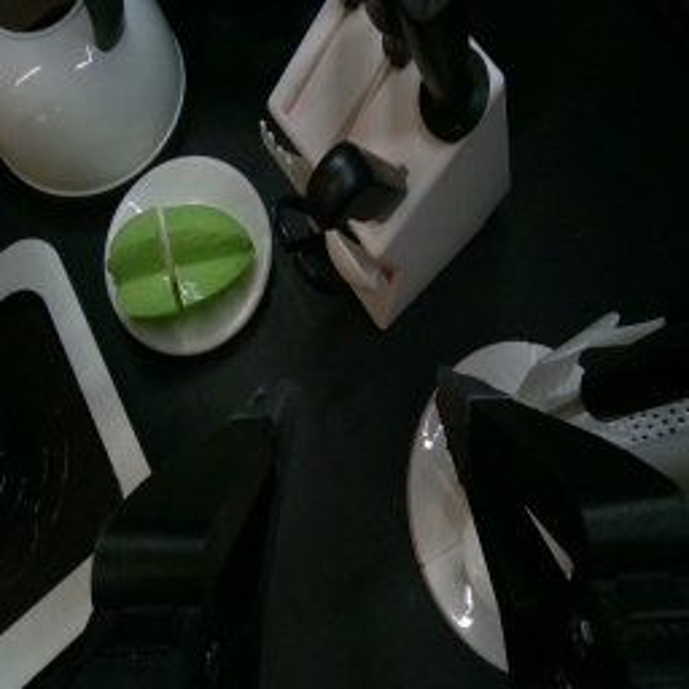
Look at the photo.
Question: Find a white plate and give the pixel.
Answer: (437,520)

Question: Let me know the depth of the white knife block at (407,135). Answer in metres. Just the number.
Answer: 0.193

